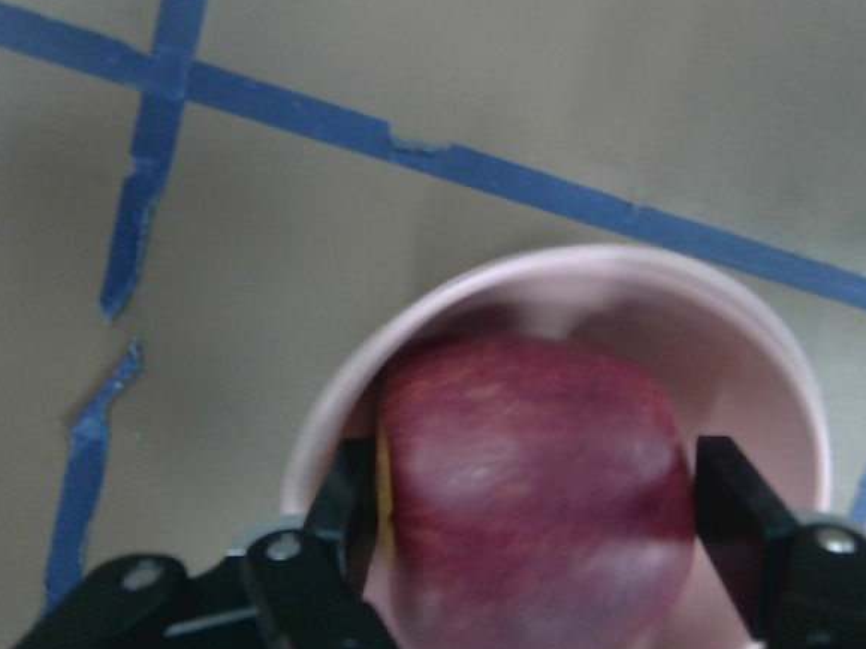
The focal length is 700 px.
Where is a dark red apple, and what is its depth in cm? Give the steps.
Position in the image: (542, 509)
Edges: (393, 511), (690, 488)
Size in the image = √((690 − 393)² + (511 − 488)²) = 298 px
Physical size ≈ 6.4 cm
Depth = focal length × physical size / size in the image = 700 × 6.4 / 298 = 15.0 cm
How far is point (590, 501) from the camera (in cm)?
14.3
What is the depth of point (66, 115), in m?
0.17
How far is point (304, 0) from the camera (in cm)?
17.1
